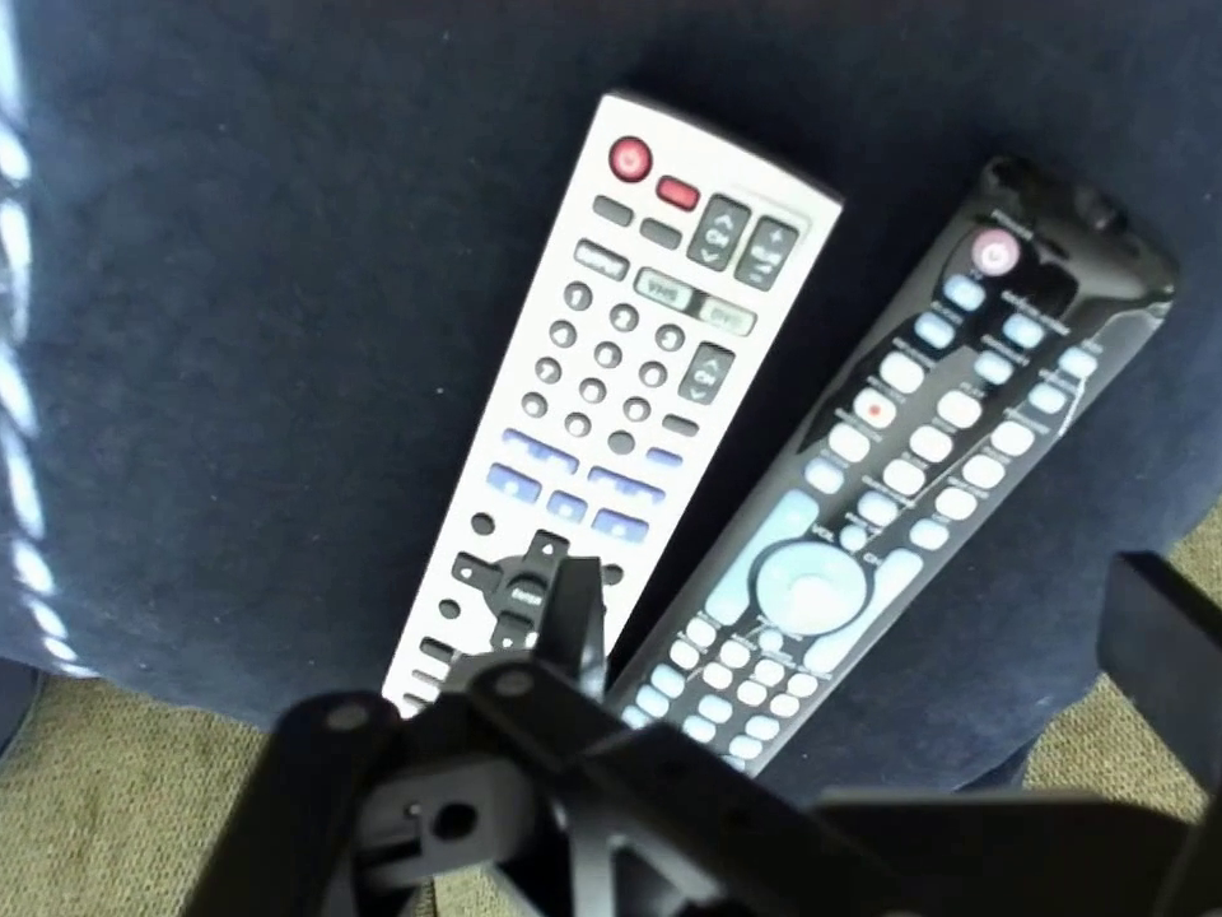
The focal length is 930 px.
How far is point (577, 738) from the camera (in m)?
0.102
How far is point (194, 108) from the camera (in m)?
0.189
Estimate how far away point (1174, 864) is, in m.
0.077
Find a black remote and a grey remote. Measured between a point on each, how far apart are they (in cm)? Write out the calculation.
Black remote: at (898, 475), depth ≈ 20.1 cm
Grey remote: at (600, 414), depth ≈ 20.5 cm
Difference in the image plane ≈ 6.6 cm
Depth difference = 20.5 - 20.1 = 0.4 cm
Total distance = sqrt(difference in the image plane^2 + depth difference^2) = sqrt(6.6^2 + 0.4^2) = 6.6 cm
